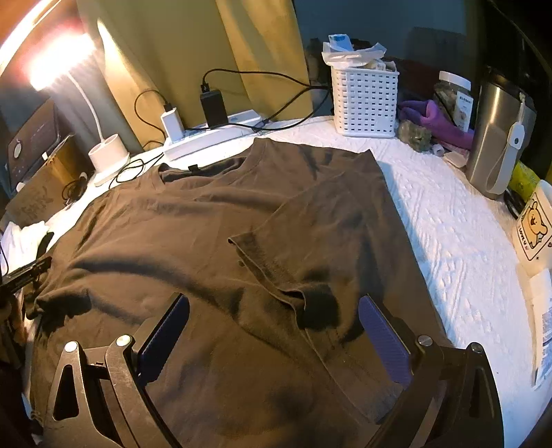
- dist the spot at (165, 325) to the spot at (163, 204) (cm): 20.4
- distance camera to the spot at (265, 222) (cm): 19.8
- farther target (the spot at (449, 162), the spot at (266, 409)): spot at (449, 162)
